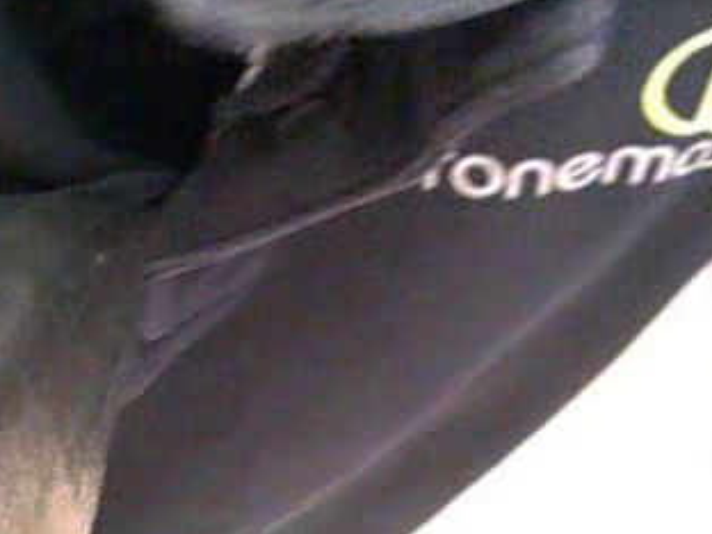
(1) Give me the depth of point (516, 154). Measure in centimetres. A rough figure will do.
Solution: The camera is separated from point (516, 154) by 22 cm.
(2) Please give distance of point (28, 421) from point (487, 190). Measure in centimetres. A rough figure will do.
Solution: The estimated distance from point (487, 190) to point (28, 421) is 17 cm.
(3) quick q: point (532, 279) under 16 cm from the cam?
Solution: No
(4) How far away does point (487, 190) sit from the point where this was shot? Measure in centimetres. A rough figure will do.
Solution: The distance between the camera and point (487, 190) comes out to 23 cm.
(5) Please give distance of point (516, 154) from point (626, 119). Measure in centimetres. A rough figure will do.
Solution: The estimated distance from point (626, 119) to point (516, 154) is 3 cm.
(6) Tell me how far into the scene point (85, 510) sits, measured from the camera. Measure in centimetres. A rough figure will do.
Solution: Measured from the camera, point (85, 510) is 8 cm away.
